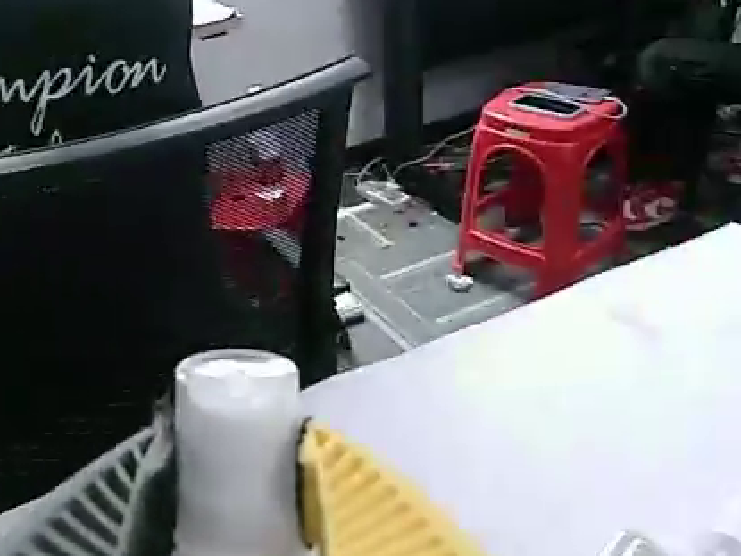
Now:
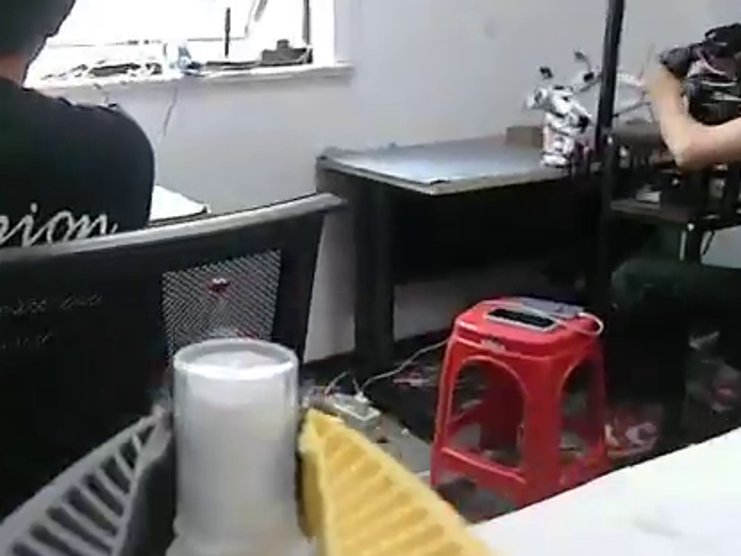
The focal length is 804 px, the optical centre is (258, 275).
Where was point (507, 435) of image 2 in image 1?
[531, 215]
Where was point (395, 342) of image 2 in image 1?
[425, 125]
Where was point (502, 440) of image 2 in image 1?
[526, 220]
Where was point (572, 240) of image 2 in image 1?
[606, 12]
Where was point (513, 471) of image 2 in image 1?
[534, 249]
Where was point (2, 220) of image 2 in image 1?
[66, 72]
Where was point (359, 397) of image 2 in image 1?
[390, 183]
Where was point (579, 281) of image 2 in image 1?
[609, 58]
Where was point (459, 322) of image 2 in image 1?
[486, 111]
